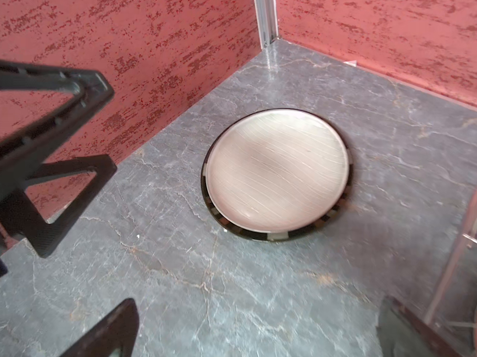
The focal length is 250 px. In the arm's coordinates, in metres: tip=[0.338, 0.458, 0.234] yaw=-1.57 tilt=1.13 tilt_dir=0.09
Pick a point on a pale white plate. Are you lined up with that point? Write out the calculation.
Pale white plate: pixel (276, 174)
Spot straight below the gripper: (290, 353)
Gap right in the picture: about 0.001 m
Gap up in the picture: about 0.201 m
Picture right, in the arm's axes = (cos(yaw), sin(yaw)) = (cos(-1.57), sin(-1.57)) = (0.001, -1.000)
Picture up, in the arm's axes = (-sin(yaw), cos(yaw)) = (1.000, 0.001)
Move = gap right * picture right + gap up * picture up = 0.001 * (0.001, -1.000) + 0.201 * (1.000, 0.001) = (0.201, -0.001) m
New position = tip + move = (0.338, 0.458) + (0.201, -0.001) = (0.539, 0.457) m
Distance to move = sqrt(0.201^2 + (-0.001)^2) = 0.201 m
Lined up (within 0.02 m)? 0.201 >= 0.02, so no
